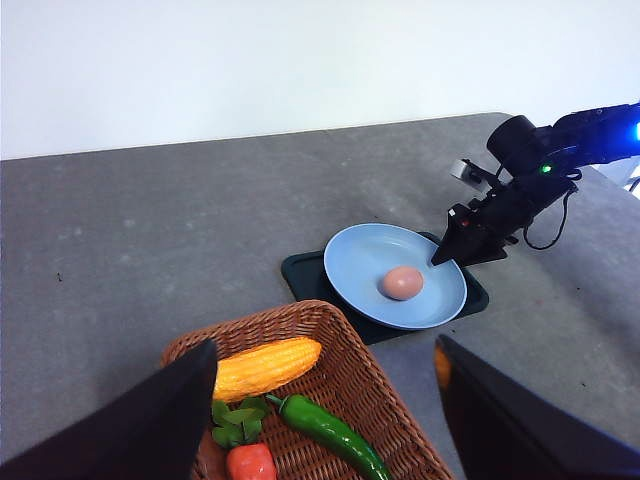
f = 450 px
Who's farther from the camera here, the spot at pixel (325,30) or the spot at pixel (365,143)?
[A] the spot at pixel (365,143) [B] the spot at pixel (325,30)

[A]

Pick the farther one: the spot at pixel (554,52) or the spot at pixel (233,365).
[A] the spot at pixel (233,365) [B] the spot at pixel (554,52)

[B]

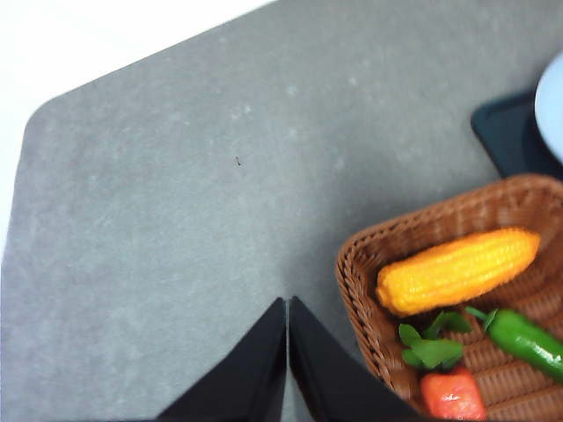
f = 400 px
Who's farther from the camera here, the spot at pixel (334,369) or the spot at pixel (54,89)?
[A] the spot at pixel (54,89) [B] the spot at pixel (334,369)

[A]

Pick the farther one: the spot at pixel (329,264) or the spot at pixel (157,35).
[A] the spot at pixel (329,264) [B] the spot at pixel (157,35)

[B]

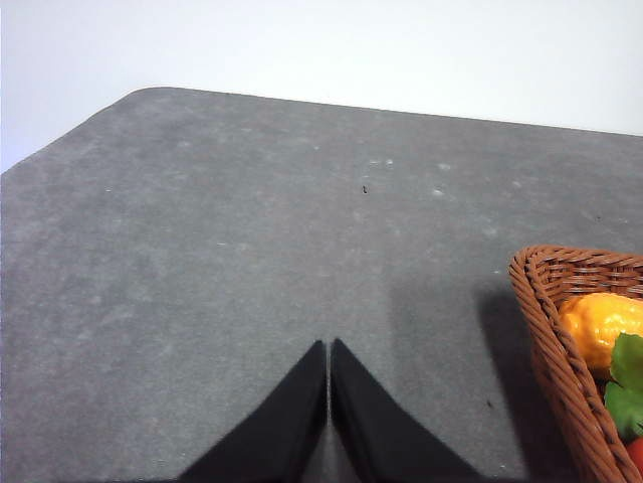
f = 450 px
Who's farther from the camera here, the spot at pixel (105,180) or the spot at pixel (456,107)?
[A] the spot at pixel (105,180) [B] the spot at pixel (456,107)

[B]

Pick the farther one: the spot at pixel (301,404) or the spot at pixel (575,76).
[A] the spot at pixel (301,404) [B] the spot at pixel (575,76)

[B]

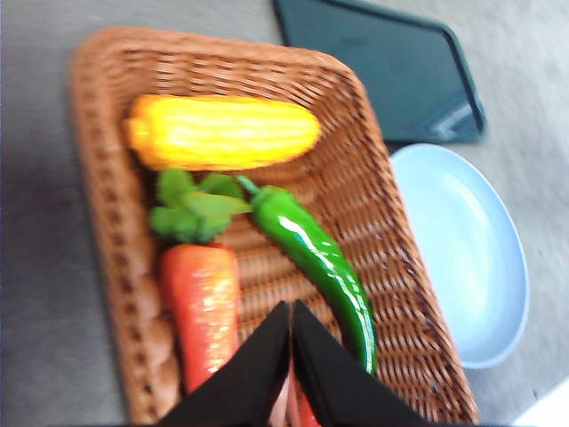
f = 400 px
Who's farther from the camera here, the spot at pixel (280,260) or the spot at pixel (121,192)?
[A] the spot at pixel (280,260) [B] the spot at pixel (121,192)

[A]

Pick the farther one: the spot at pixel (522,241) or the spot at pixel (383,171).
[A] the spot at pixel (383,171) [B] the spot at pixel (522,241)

[B]

